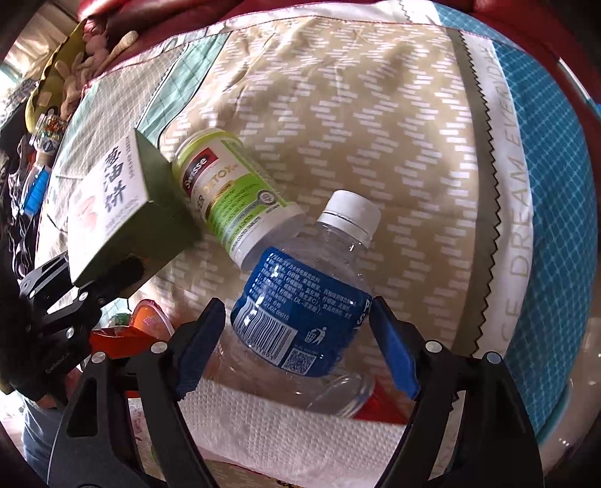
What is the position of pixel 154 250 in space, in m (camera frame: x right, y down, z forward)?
(-0.097, 0.005, 0.137)

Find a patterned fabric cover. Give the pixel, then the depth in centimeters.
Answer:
(357, 113), 15.2 centimeters

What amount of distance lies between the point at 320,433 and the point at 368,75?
288mm

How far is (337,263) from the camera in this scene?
0.321 feet

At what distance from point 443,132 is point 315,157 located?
0.10 metres

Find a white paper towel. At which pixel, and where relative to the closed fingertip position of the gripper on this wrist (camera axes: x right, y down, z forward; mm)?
(286, 431), offset (-10, 110, 5)

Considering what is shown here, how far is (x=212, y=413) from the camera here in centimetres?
14.6

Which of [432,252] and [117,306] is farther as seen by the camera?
[117,306]

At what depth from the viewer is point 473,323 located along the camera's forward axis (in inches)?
4.46

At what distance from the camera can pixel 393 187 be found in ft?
0.47

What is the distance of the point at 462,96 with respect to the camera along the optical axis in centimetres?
12.7

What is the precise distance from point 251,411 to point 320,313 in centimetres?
12.4

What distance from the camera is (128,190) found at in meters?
0.11

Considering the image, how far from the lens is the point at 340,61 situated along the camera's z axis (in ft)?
0.52

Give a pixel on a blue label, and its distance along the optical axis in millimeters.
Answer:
(301, 330), 87 millimeters

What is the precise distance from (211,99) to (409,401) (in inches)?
11.55

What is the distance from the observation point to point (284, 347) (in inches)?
3.49

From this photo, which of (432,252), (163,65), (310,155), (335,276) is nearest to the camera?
(335,276)

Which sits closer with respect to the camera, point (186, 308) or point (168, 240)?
point (168, 240)

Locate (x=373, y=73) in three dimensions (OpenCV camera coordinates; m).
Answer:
(0.065, -0.144, 0.151)
